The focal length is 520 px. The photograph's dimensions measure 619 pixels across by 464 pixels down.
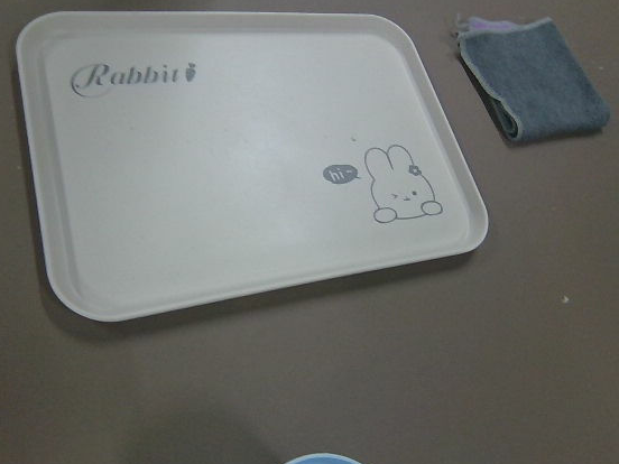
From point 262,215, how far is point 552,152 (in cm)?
27.8

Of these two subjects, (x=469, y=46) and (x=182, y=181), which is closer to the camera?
(x=182, y=181)

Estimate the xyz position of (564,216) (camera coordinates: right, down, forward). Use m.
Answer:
(0.213, -0.013, 0.441)

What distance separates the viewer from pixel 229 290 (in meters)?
0.32

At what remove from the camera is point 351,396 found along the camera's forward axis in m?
0.32

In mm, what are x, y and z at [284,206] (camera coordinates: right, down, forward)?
(-18, -17, 361)

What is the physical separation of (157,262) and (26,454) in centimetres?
12.2

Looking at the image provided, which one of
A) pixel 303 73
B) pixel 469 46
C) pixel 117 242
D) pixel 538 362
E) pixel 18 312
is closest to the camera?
pixel 18 312

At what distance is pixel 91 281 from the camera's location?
301mm

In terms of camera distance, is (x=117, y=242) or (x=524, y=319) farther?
(x=524, y=319)

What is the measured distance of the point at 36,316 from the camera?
0.28 metres

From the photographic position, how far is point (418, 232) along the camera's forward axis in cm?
38.8

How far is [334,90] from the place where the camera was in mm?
418

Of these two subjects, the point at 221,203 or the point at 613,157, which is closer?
the point at 221,203

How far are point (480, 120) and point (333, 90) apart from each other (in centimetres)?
13.6

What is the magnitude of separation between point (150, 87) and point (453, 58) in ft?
0.90

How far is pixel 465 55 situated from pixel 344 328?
287 millimetres

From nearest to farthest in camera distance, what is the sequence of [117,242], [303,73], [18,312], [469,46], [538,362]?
1. [18,312]
2. [117,242]
3. [538,362]
4. [303,73]
5. [469,46]

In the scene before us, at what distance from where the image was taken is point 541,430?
353mm

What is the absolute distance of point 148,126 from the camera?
0.35 meters

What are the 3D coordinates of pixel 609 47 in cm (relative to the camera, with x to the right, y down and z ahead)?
(31.9, -19.6, 56.3)

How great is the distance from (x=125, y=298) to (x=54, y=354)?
0.05 meters

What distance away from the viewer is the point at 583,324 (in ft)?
1.31
